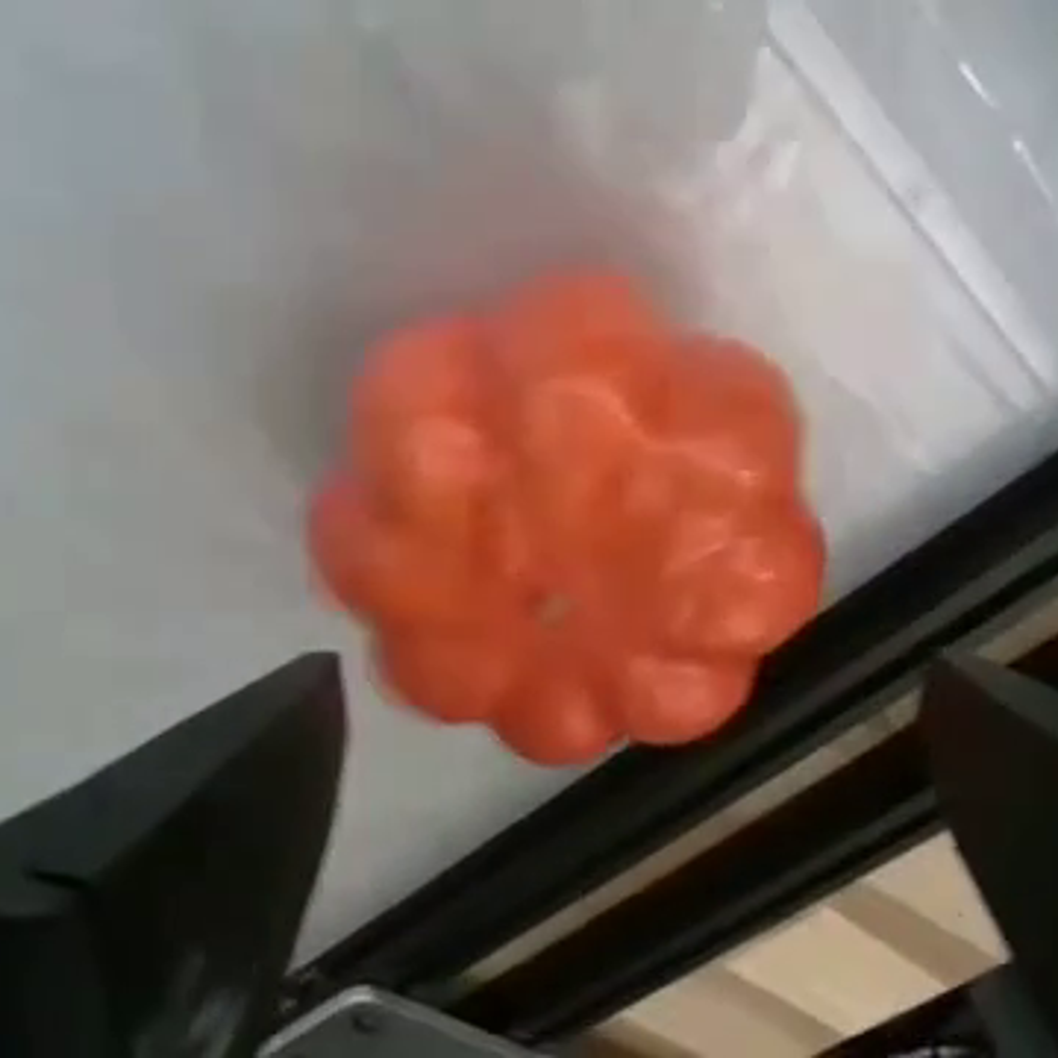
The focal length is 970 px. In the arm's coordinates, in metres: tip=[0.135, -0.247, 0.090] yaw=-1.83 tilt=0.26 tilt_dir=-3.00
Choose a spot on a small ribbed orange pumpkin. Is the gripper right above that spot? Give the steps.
Small ribbed orange pumpkin: pixel (571, 512)
Where the gripper would land: (600, 546)
Gap right in the image ≈ -0.004 m
Gap up in the image ≈ 0.005 m
Image right, in the arm's axes = (cos(yaw), sin(yaw)) = (cos(-1.83), sin(-1.83)) = (-0.256, -0.967)
Image up, in the arm's axes = (-sin(yaw), cos(yaw)) = (0.967, -0.256)
Move = gap right × image right + gap up × image up = -0.004 × (-0.256, -0.967) + 0.005 × (0.967, -0.256) = (0.006, 0.003) m
Target = tip + move = (0.135, -0.247) + (0.006, 0.003) = (0.141, -0.244) m
Distance to move = √(0.006² + 0.003²) = 0.007 m
Lined up (within 0.02 m)? 0.007 < 0.02, so yes
